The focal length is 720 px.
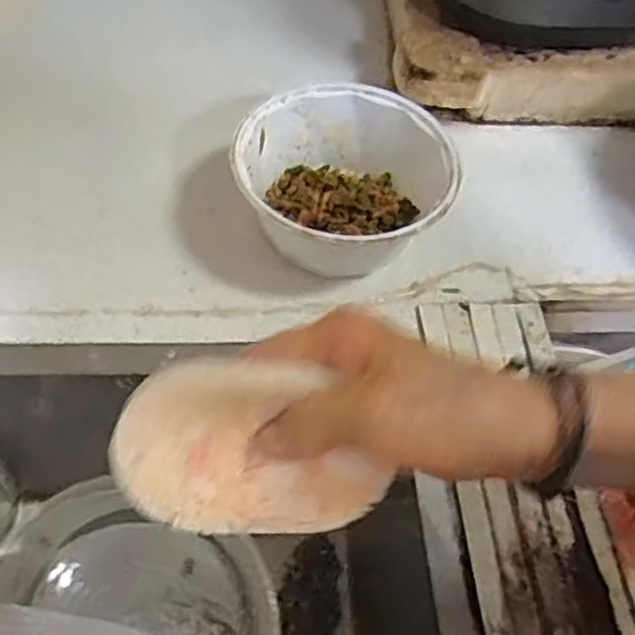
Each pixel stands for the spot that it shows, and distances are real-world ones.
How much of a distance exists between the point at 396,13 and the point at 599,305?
0.370m

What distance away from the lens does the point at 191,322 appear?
1.752ft

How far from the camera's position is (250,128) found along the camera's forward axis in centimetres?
54.7

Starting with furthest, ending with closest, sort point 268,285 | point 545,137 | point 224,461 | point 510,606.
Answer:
point 545,137, point 268,285, point 510,606, point 224,461

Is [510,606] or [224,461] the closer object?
[224,461]

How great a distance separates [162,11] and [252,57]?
108mm

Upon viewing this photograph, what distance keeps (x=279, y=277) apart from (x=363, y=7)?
1.399 feet

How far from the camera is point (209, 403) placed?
0.289m

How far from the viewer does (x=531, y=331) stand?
1.822 feet

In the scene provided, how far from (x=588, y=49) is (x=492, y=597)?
0.486 m

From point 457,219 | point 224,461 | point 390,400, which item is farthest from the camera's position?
point 457,219

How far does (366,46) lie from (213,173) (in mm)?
262

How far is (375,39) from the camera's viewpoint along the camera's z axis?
0.769 meters

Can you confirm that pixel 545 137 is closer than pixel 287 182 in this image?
No

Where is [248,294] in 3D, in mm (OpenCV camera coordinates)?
(-54, -19, 553)

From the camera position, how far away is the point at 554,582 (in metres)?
0.459

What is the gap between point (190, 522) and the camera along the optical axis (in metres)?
0.312

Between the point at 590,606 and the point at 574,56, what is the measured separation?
465 millimetres

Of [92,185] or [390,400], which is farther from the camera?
[92,185]

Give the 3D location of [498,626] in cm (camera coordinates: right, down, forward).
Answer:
(10.3, 17.7, 44.4)

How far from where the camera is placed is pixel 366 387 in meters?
0.275

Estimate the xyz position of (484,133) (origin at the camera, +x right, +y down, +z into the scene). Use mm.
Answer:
(156, -175, 681)

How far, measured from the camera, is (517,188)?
64.6 cm
